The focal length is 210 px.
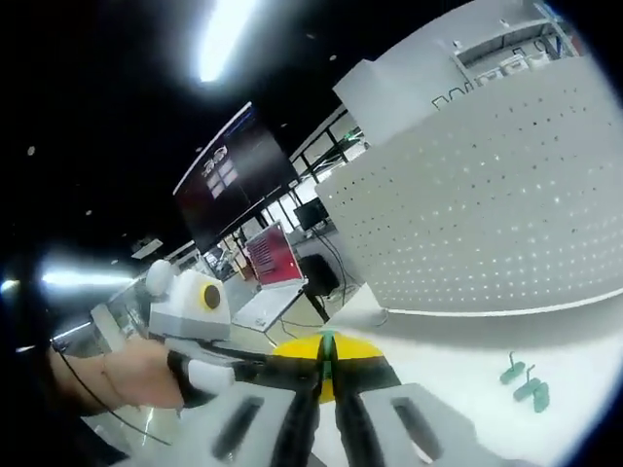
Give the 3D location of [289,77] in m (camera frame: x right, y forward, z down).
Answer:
(-0.437, 1.982, -2.037)

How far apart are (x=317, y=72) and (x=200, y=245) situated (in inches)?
102.92

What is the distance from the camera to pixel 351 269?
278.0cm

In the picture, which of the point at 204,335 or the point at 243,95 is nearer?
the point at 204,335

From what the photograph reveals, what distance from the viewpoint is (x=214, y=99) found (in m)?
1.68

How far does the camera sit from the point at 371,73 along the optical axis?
2.09m

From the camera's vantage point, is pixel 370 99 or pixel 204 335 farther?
pixel 370 99

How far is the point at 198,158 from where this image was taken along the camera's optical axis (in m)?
0.68

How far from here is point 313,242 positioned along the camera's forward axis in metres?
2.89

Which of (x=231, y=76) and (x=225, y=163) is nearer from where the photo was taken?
(x=225, y=163)

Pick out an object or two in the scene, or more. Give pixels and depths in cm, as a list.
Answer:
- large dark screen (234, 175): 66.0 cm
- plate (495, 224): 22.5 cm
- red display (273, 258): 82.5 cm

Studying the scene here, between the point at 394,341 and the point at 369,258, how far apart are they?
20.1 centimetres

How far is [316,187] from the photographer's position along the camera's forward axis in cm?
46.3

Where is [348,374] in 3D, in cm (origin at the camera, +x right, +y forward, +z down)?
(0.9, 6.6, 5.2)

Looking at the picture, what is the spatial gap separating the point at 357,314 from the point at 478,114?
1.890 feet

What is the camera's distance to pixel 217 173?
67.7cm

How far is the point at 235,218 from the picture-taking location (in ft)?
2.36

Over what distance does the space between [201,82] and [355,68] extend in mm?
2066
